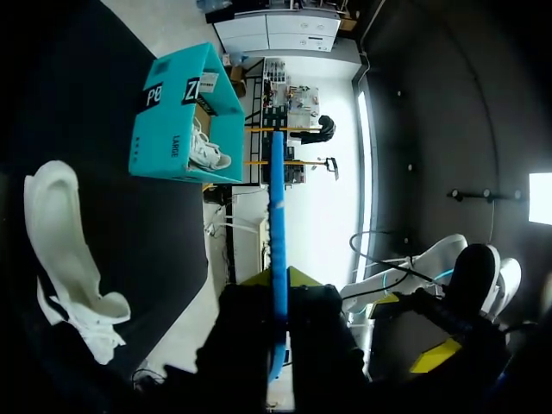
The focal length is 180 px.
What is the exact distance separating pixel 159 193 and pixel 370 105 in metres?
3.631

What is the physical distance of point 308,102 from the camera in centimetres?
311.4

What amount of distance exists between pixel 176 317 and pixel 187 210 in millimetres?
344

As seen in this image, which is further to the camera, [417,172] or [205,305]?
[417,172]

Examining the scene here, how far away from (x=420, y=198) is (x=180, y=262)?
3.380 m

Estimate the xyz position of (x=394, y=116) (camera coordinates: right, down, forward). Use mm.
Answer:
(2306, -1734, 2836)

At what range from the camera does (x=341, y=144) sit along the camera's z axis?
3.128m

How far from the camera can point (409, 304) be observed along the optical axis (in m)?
0.148

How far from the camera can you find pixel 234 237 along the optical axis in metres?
3.301

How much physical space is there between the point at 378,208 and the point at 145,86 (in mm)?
3406

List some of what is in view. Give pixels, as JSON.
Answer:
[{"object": "insole", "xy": [279, 215]}]

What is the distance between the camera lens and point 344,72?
2.890m

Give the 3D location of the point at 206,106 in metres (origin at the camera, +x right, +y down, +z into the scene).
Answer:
(-0.267, -0.349, 0.554)

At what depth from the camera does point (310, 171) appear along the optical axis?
10.309 ft

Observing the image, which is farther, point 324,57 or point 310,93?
point 310,93

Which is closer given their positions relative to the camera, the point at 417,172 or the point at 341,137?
the point at 417,172

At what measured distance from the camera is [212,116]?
2.116 ft

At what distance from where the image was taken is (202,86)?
41.6 cm
